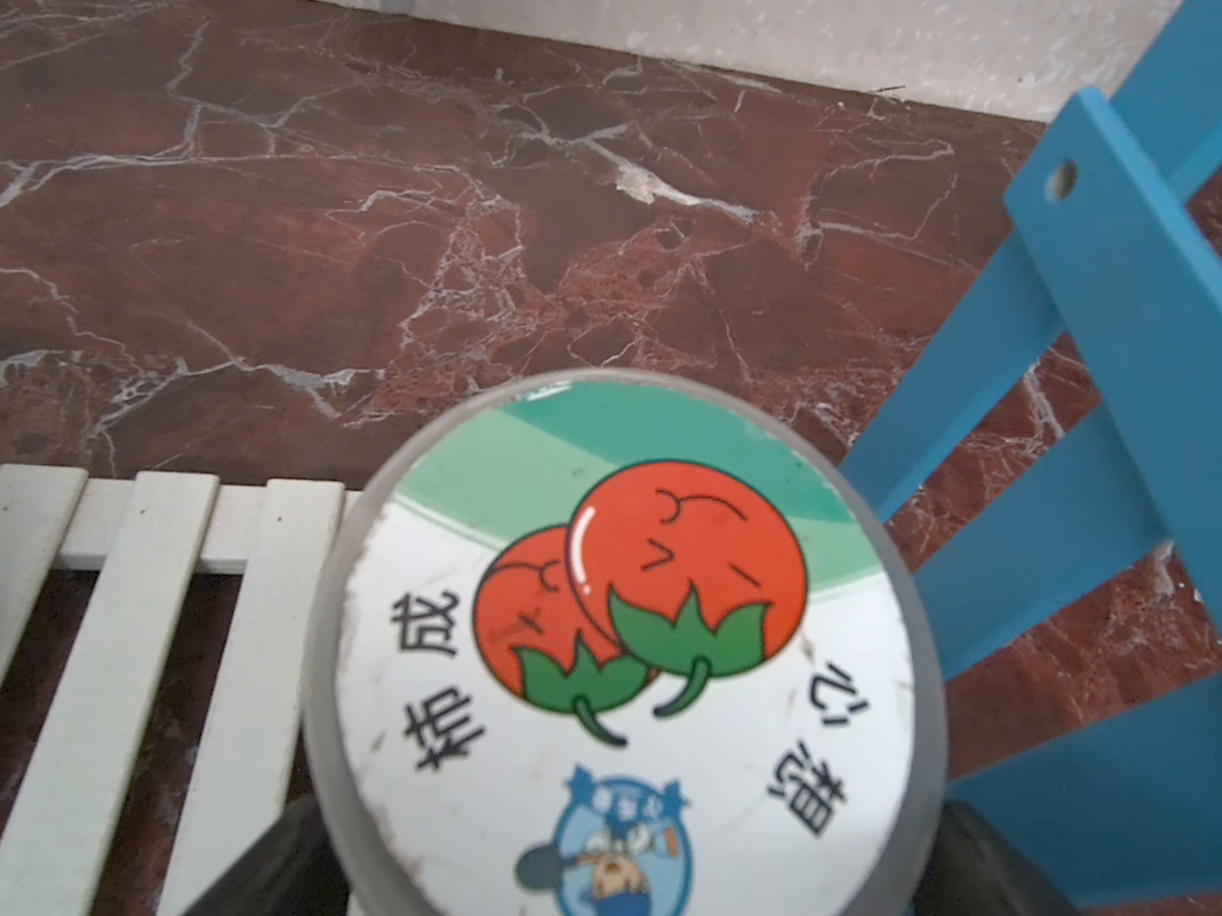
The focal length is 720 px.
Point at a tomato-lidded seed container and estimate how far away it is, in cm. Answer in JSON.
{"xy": [609, 495], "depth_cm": 9.4}
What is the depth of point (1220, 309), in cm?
9.0
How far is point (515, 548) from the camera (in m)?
0.090
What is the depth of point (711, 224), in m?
0.314
